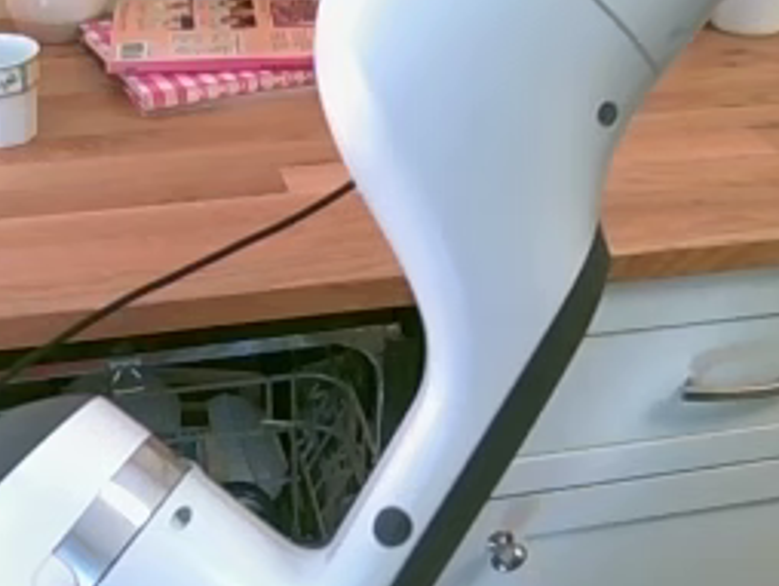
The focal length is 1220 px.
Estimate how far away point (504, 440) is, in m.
0.414
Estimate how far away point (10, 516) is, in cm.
42.5
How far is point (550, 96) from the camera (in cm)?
36.3
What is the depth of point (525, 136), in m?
0.368
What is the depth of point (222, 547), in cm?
44.7
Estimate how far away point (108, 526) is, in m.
0.431
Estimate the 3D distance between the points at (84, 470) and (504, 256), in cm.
16.4
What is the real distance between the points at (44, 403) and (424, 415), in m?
0.140
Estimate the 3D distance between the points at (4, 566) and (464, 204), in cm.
19.7
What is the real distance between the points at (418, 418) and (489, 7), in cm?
13.8
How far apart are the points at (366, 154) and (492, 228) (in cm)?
4.6
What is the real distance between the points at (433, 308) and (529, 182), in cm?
5.1
